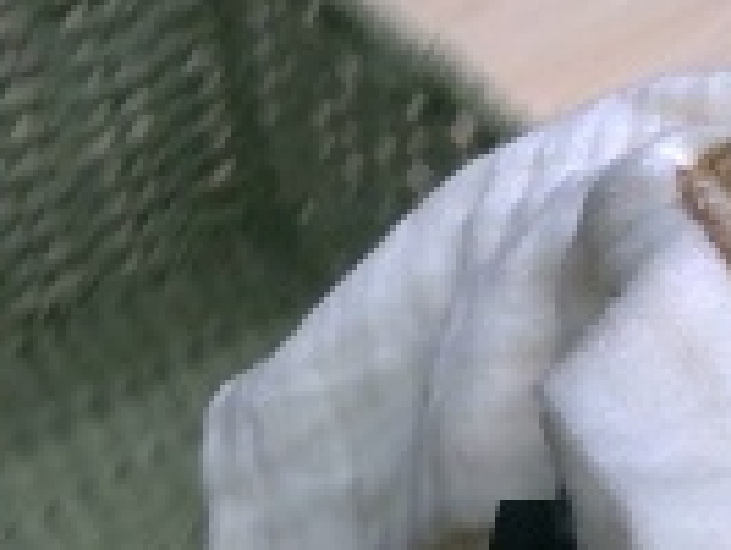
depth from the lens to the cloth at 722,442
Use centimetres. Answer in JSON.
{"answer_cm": 8.0}
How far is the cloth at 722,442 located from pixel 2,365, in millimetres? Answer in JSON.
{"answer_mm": 302}
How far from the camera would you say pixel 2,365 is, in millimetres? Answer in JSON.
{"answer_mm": 357}
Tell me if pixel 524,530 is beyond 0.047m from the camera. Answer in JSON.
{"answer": true}
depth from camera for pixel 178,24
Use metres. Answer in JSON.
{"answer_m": 0.329}
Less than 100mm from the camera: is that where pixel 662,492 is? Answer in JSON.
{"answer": true}
